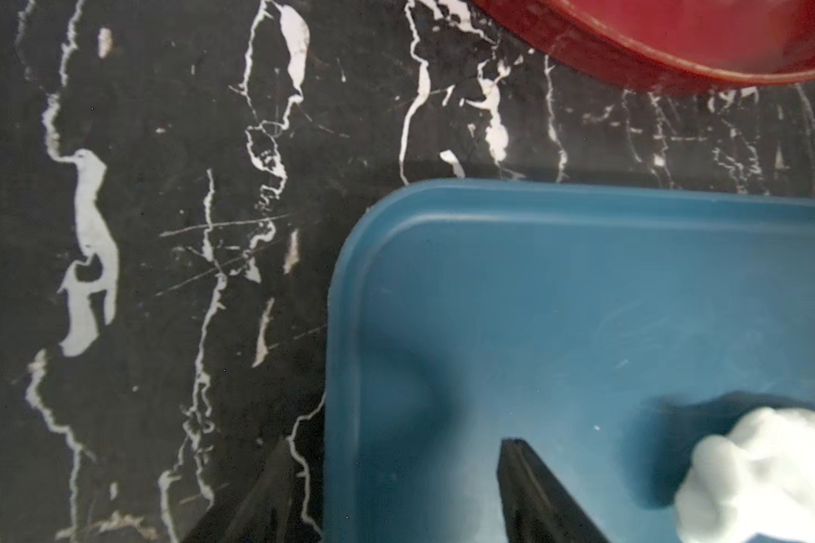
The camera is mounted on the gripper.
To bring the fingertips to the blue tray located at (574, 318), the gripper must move 5.9 cm to the right, 1.2 cm up and 3.9 cm forward.
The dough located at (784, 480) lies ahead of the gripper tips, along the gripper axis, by 0.9 cm.
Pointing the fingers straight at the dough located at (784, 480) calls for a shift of 11.7 cm to the right and 2.1 cm down.
